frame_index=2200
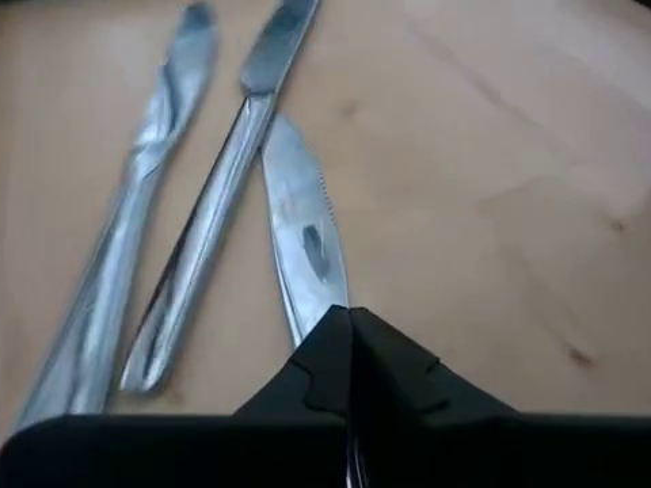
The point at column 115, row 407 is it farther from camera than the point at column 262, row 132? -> Nope
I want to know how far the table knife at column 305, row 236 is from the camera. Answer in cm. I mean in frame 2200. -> Approximately 18 cm
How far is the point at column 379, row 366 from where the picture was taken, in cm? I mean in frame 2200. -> Approximately 8 cm
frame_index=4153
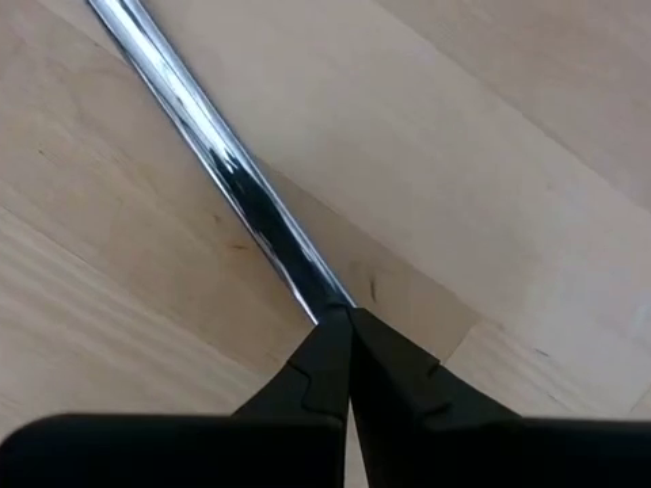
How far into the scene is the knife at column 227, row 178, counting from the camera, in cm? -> Approximately 10 cm
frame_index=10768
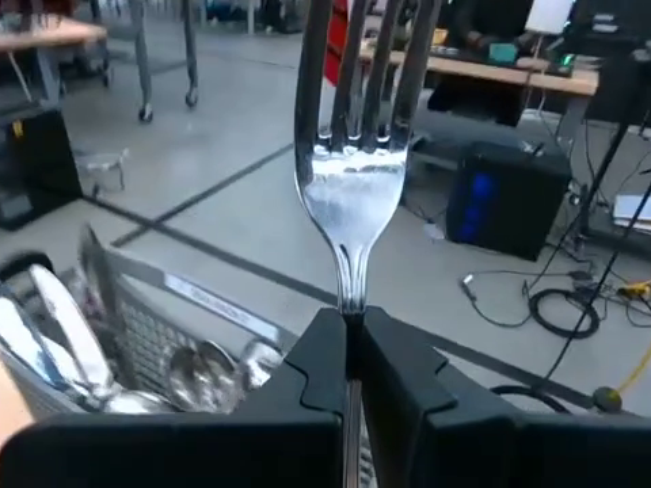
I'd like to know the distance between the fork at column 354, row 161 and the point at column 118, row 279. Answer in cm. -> Approximately 31 cm
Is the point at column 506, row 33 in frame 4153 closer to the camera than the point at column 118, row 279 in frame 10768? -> Yep
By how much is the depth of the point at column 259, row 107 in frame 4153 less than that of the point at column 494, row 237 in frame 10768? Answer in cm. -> 214 cm
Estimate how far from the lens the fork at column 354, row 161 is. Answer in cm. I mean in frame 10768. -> Approximately 11 cm
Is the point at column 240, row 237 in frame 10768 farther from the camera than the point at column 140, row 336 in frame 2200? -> Yep
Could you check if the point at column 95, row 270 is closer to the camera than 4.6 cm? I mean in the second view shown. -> Nope
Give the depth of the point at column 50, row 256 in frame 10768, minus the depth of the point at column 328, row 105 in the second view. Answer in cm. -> 183 cm
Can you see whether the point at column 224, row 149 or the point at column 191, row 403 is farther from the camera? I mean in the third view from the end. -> The point at column 224, row 149
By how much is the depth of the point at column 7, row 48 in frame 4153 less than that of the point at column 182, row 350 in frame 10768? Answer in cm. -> 22 cm
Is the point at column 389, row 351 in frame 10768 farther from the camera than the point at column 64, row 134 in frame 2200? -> Nope
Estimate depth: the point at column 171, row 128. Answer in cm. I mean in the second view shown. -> Approximately 10 cm
